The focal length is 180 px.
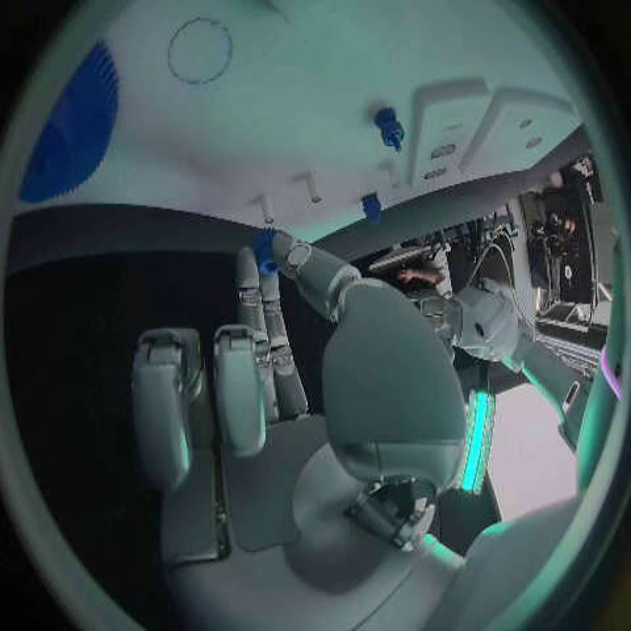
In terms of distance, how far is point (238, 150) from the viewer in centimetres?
7.8

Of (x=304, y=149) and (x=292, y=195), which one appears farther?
(x=292, y=195)

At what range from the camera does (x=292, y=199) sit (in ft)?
0.489

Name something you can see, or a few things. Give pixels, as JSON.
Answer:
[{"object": "small blue peg", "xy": [267, 249]}]

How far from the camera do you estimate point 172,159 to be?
0.061 meters

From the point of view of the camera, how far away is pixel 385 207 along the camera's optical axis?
0.222 metres

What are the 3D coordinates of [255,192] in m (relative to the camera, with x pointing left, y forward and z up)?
(0.043, 0.121, 0.076)

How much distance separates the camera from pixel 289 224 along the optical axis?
198mm

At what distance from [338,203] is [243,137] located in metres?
0.131

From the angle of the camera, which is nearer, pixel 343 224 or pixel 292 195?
pixel 292 195

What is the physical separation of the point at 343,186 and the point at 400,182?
2.81 inches

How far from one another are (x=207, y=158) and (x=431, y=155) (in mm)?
168

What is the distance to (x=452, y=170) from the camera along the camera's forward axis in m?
0.130

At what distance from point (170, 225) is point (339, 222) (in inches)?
8.25

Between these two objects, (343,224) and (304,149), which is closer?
(304,149)

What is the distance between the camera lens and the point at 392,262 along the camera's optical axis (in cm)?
149.3

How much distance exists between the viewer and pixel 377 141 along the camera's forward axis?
98 mm

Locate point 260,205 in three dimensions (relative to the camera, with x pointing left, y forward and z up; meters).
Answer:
(0.044, 0.141, 0.077)
